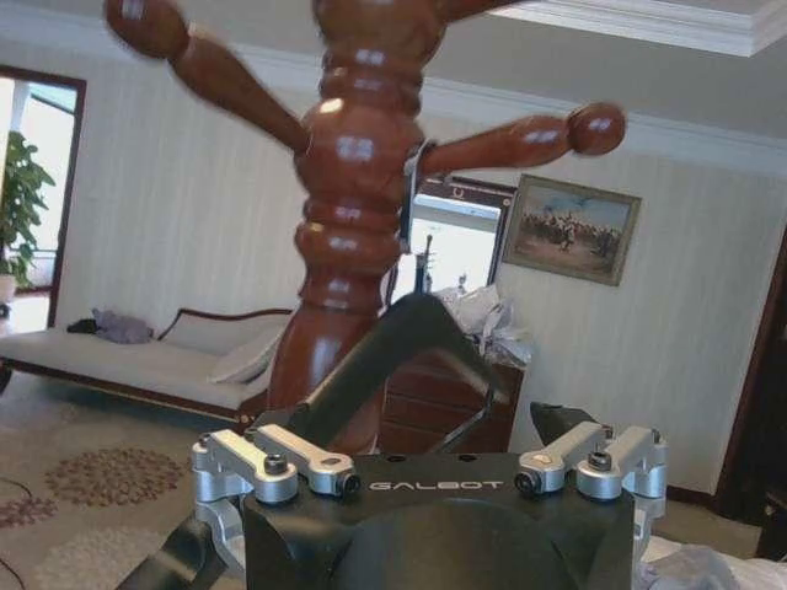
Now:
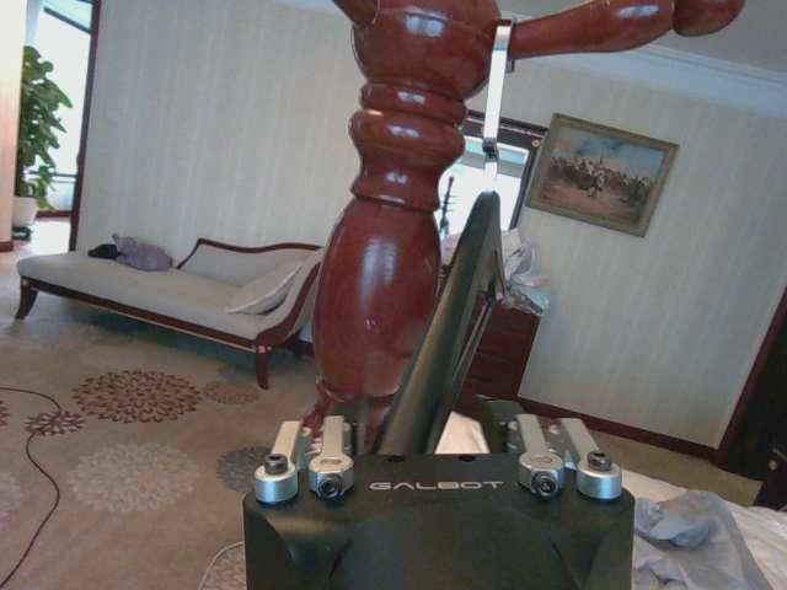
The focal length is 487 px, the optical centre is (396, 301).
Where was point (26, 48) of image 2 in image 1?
[11, 133]
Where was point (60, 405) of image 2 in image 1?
[31, 491]
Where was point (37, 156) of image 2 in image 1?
[18, 234]
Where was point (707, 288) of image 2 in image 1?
[684, 332]
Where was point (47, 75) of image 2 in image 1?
[31, 156]
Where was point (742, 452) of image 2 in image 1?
[739, 496]
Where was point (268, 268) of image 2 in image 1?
[250, 335]
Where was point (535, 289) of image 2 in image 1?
[517, 343]
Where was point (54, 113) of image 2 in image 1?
[37, 192]
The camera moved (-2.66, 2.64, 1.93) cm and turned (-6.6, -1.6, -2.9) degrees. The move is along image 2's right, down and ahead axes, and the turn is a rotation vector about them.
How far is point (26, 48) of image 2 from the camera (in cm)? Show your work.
Match in image 1: (11, 133)
Lens distortion: small
Corrected for the turn = (11, 133) rotated by (6.6, 1.6, 2.9) degrees = (25, 52)
Disparity in y = 52 - 48 = 4 px, too small to triangulate
Depth by eye: about 387.8 cm
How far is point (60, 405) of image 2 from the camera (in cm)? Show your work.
Match in image 1: (31, 491)
Lens distortion: small
Corrected for the turn = (31, 491) rotated by (6.6, 1.6, 2.9) degrees = (57, 409)
Disparity in y = 409 - 405 = 4 px, too small to triangulate
Depth by eye: about 216.6 cm
